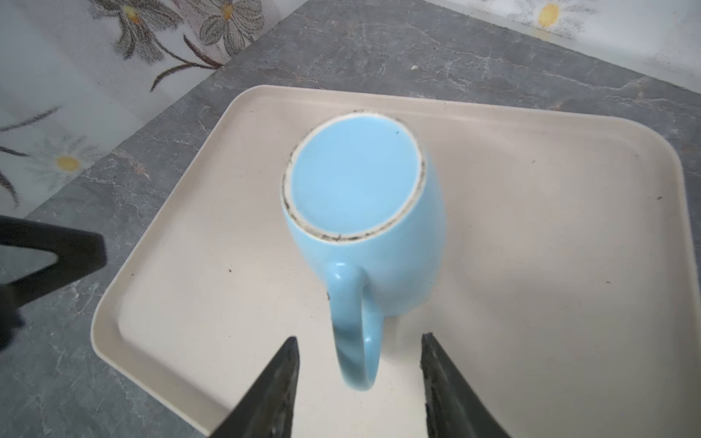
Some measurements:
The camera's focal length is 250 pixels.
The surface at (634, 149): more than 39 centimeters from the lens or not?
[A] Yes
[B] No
B
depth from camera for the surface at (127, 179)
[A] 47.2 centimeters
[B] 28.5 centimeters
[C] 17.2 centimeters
B
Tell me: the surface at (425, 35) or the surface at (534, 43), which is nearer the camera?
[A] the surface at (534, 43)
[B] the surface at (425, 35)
A
